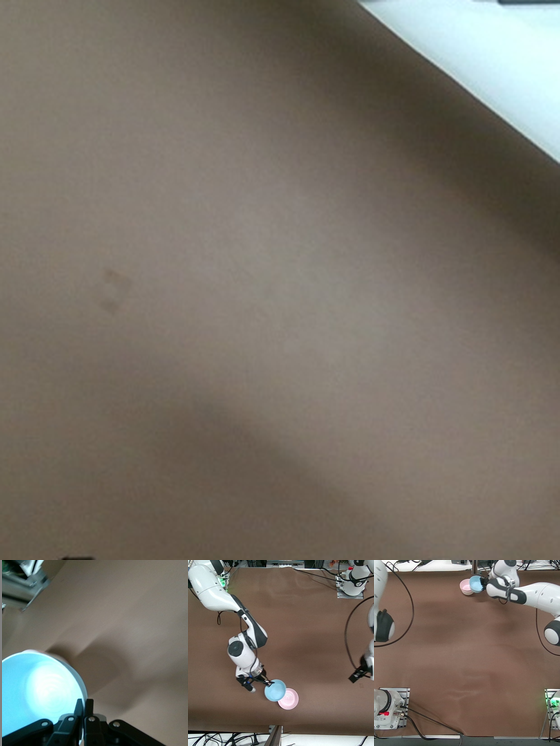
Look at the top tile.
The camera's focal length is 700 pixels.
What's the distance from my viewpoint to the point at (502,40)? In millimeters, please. 542 millimeters
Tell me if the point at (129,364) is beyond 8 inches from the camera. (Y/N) Y
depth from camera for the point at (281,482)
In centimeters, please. 51.0 centimeters
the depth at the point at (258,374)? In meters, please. 0.516 meters
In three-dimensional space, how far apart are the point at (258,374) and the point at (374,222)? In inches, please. 5.6 inches
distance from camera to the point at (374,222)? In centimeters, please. 52.2 centimeters
